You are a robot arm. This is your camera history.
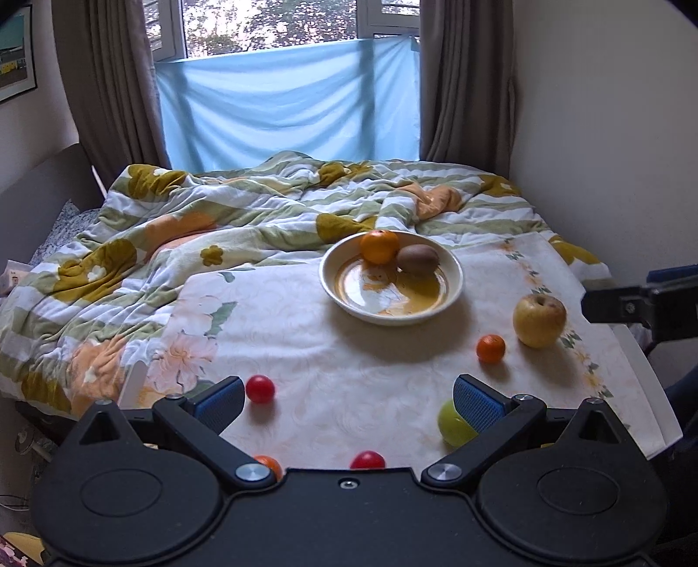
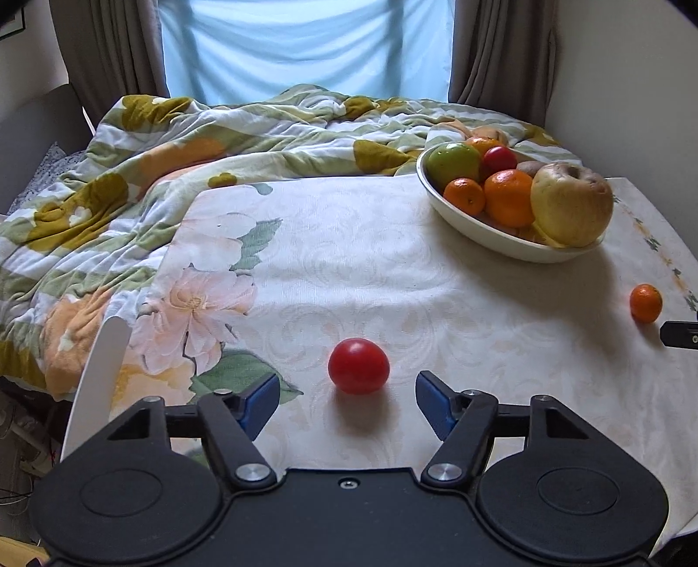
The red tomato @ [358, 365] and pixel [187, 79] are 156.8 centimeters apart.
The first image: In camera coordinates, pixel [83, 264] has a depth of 75.9 centimeters.
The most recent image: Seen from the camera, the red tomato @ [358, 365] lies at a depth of 16.3 centimeters.
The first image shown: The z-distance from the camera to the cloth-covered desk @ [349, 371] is 35.2 centimeters.
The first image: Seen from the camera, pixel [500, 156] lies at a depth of 130.5 centimeters.
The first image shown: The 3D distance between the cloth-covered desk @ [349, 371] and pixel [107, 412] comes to 29.0 centimeters.
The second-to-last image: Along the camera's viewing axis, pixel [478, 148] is 134.9 centimeters out.
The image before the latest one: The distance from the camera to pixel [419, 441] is 28.8 centimeters.
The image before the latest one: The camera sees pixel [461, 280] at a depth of 40.8 centimeters.
